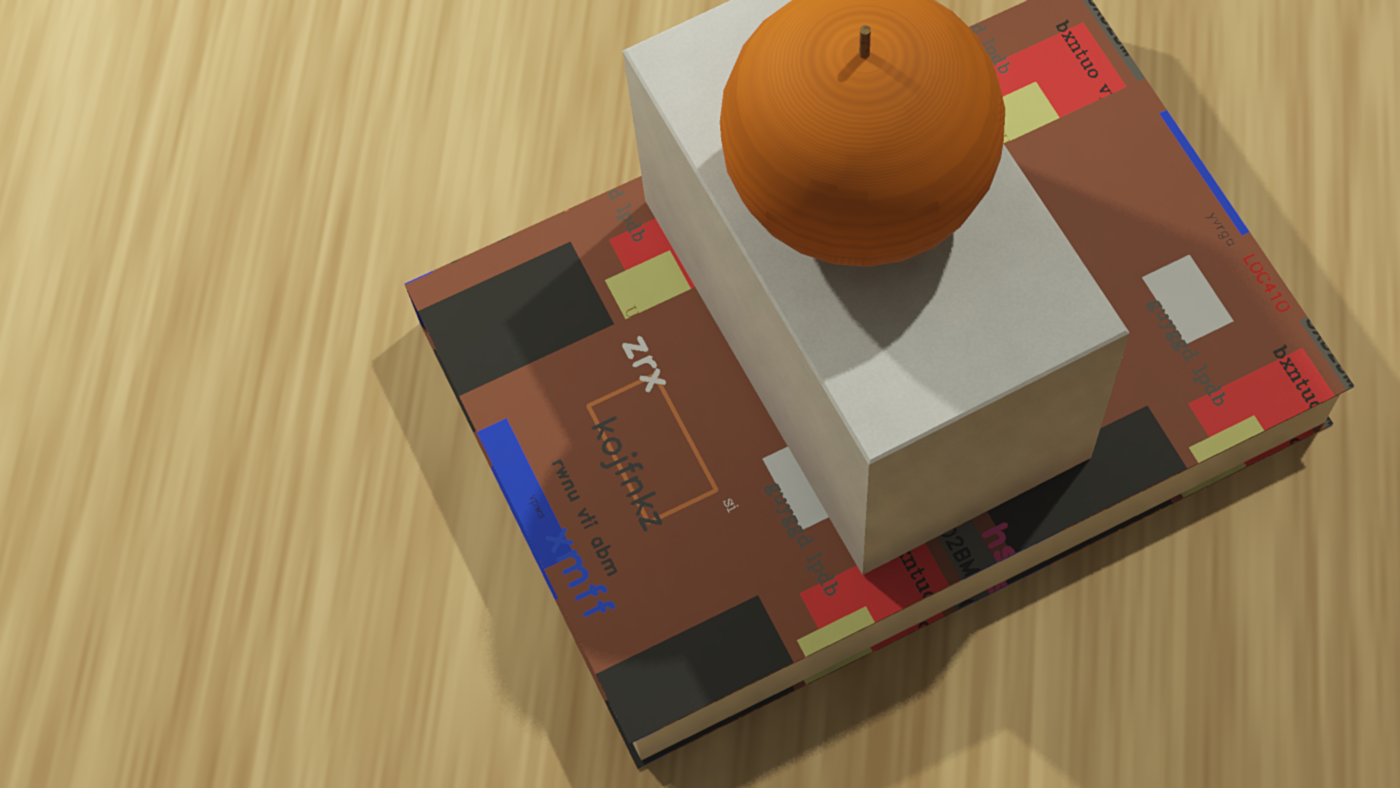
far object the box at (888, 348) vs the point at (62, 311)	The point at (62, 311)
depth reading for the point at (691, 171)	22.4in
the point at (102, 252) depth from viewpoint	27.3in
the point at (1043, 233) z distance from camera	21.7in
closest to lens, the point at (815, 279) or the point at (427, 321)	The point at (815, 279)
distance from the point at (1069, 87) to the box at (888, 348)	6.4in
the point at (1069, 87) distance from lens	26.2in
